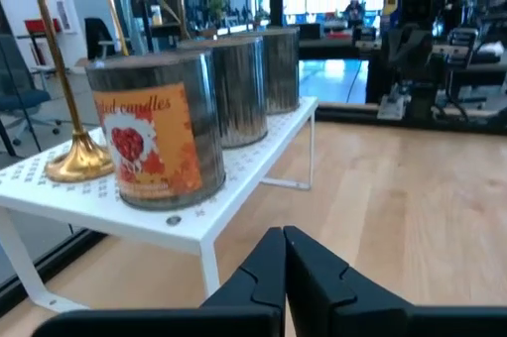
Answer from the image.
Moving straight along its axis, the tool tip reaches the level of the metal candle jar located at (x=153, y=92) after 8 cm.
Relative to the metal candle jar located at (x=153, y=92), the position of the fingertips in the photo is lower.
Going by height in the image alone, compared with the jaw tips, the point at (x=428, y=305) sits lower.
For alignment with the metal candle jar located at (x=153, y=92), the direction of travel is left.
